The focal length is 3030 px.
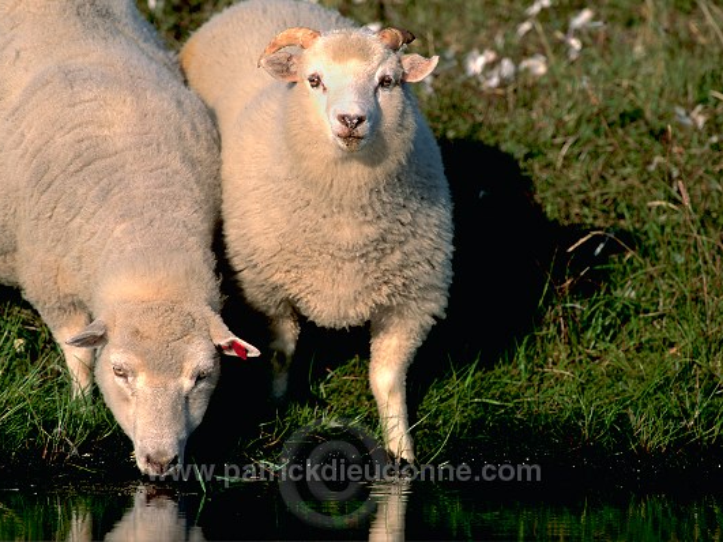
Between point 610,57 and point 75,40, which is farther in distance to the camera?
point 610,57

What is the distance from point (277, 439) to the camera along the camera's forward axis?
13967 millimetres

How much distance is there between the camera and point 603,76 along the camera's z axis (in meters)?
18.6

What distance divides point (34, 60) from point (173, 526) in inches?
162

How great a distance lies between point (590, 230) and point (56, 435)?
450 centimetres

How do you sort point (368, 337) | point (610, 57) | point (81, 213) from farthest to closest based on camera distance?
point (610, 57)
point (368, 337)
point (81, 213)

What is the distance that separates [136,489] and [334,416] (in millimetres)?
1875

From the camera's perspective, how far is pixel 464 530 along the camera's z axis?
37.0 ft

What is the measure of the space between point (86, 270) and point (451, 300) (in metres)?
3.36

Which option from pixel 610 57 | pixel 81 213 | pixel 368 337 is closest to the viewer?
pixel 81 213

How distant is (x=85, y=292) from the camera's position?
44.0ft

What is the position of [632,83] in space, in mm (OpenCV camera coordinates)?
(1629, -1125, 18227)

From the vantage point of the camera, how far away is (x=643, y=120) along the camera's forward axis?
58.8ft

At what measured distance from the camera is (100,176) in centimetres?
1355

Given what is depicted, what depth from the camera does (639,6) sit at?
20.7 meters

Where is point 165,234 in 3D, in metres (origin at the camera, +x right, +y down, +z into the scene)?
(-0.84, -0.15, 12.93)

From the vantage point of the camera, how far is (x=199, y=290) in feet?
41.0

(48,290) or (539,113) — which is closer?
(48,290)

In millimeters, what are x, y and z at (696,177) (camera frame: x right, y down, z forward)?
(1893, -527, 17134)

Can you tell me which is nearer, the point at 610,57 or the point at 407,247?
the point at 407,247

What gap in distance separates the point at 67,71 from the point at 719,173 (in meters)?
4.46

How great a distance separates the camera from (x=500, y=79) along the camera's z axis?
18.6 m

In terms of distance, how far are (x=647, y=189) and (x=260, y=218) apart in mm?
3969
